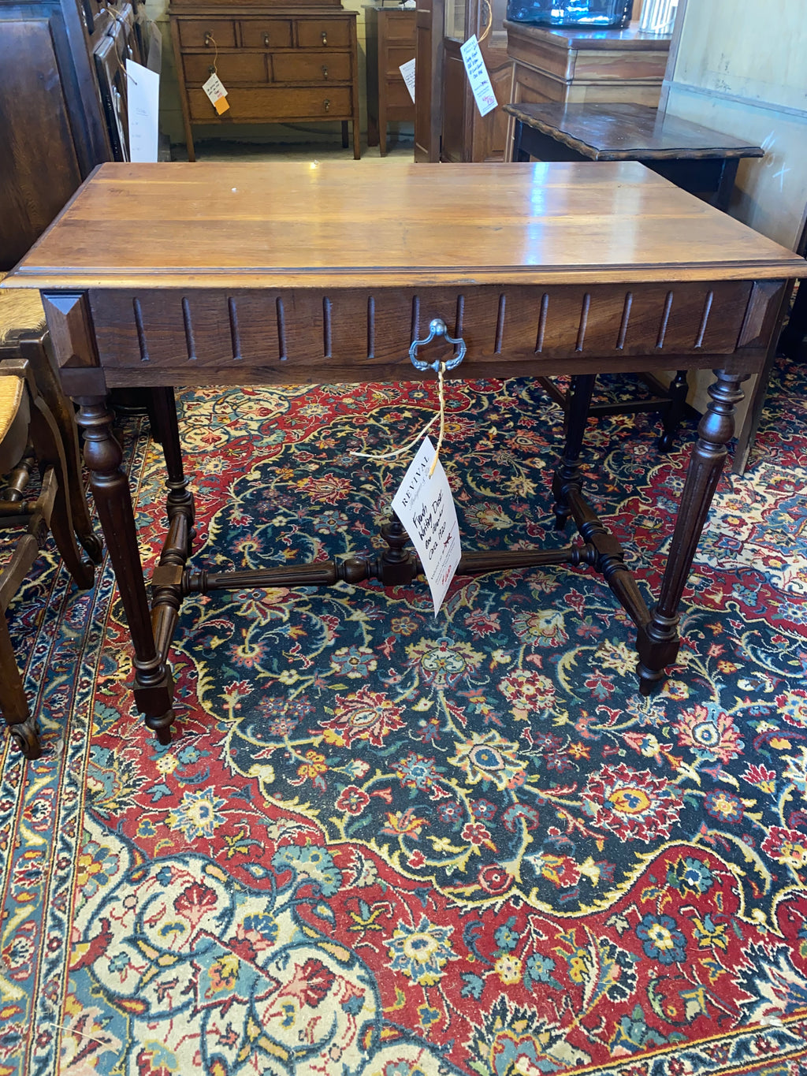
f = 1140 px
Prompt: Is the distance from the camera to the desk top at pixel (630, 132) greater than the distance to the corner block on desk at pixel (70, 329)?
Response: yes

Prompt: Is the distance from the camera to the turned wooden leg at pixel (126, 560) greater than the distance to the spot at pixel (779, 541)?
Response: no

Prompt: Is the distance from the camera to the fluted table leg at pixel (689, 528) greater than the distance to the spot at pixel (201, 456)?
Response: no

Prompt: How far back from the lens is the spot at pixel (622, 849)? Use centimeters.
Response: 165.7 centimeters

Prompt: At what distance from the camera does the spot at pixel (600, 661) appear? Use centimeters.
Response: 198.6 centimeters

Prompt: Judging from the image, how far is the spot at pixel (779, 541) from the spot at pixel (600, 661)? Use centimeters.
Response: 58.8 centimeters

